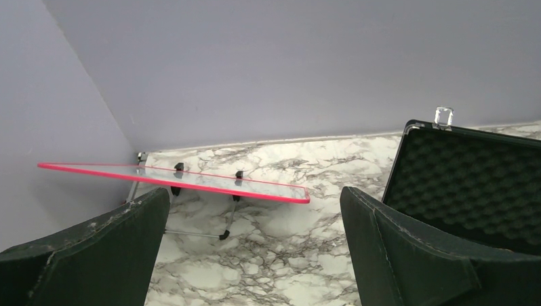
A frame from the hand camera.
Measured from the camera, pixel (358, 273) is 4.9 inches away.
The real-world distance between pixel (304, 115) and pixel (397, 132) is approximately 10.8 inches.
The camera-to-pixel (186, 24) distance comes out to 22.9 inches.
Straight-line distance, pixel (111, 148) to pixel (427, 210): 28.4 inches.
